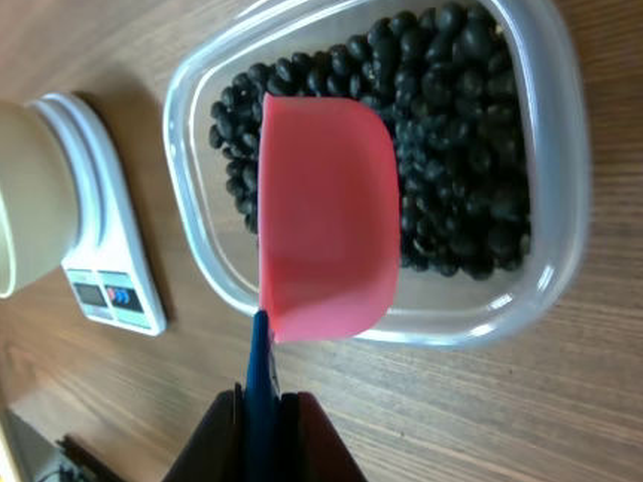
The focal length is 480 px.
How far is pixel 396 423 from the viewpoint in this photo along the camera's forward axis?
0.278 meters

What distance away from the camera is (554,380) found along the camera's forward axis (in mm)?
214

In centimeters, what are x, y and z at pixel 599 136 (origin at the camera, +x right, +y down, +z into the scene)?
(9.6, -3.6, 17.7)

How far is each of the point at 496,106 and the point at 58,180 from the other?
1.048 ft

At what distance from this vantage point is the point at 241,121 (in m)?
0.206

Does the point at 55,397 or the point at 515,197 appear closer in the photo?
the point at 515,197

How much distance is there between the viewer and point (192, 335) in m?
0.394

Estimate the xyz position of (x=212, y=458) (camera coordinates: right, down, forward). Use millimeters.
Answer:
(-15, 30, 65)

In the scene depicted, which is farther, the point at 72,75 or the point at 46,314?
the point at 46,314

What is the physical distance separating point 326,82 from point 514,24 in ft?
0.258

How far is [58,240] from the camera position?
358 mm

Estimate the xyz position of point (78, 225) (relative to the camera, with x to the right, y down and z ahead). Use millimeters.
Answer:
(-198, -13, 373)

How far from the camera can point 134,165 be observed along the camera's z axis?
0.376 metres

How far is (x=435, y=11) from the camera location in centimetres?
15.2

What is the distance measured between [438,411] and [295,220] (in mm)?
176

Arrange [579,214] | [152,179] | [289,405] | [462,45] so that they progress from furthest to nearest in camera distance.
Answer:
[152,179]
[462,45]
[579,214]
[289,405]

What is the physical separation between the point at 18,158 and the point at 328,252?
297 millimetres

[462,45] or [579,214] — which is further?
[462,45]

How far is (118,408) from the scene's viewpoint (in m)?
0.561

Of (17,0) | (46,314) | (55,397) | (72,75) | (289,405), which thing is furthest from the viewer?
(55,397)

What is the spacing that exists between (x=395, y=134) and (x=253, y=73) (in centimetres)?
6.4

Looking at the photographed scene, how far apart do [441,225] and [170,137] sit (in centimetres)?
12.2

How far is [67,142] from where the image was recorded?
356 millimetres
